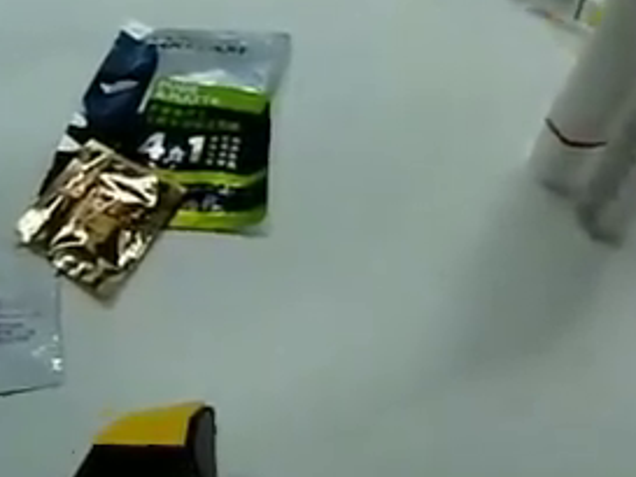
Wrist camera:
Q: So how much further back is the surface at (371, 175) than the surface at (506, 361), then?
a: 109 millimetres b: 200 millimetres c: 60 millimetres
A: c
Q: So how much further back is the surface at (399, 159) than the surface at (245, 331), then?
a: 176 millimetres b: 291 millimetres c: 106 millimetres d: 64 millimetres
A: d
Q: So how much further back is the surface at (462, 205) than the surface at (331, 417), then?
a: 67 millimetres b: 15 millimetres c: 31 millimetres
A: a
Q: How far is the surface at (606, 459) from where the picture was taken?
a: 76 millimetres b: 37 millimetres c: 155 millimetres
A: c
